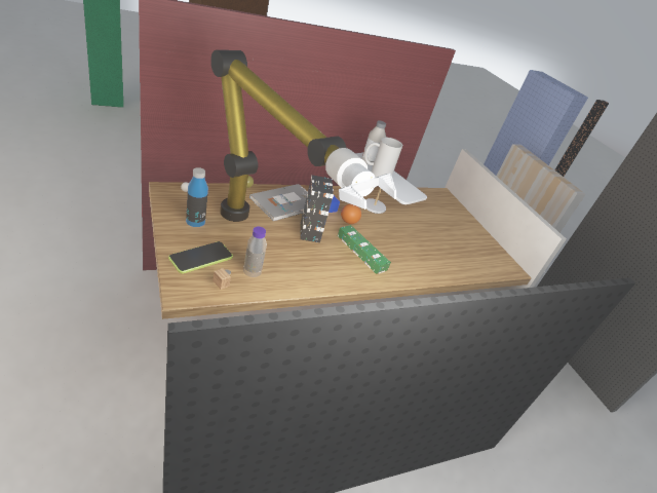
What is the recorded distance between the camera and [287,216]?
53.97 inches

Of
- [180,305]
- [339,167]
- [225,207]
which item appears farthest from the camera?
[225,207]

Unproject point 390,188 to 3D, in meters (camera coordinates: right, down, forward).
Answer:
(0.121, -0.113, 0.888)

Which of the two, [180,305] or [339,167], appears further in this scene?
[180,305]

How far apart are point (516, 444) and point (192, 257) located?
1346 millimetres

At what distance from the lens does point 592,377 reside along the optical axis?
76.87 inches

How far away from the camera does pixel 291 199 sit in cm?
142.6

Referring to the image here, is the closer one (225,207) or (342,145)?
(342,145)

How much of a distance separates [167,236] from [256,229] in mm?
265

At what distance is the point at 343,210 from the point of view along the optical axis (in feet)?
4.584

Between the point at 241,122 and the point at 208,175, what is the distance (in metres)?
0.598

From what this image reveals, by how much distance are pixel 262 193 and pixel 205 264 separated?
0.376 metres

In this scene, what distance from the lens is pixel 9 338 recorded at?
1.526m

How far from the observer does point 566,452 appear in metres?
1.681

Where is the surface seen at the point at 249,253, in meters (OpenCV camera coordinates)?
(-0.188, 0.015, 1.090)

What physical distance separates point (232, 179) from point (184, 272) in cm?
29.6

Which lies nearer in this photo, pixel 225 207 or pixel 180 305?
pixel 180 305

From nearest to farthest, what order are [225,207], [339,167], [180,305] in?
[339,167] → [180,305] → [225,207]

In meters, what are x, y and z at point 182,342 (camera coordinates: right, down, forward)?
(-0.231, 0.151, 0.722)

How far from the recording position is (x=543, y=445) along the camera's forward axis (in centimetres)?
168.3

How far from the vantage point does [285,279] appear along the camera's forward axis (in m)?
1.152

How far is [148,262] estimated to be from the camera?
188.8 cm

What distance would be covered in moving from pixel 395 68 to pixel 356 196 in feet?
3.354
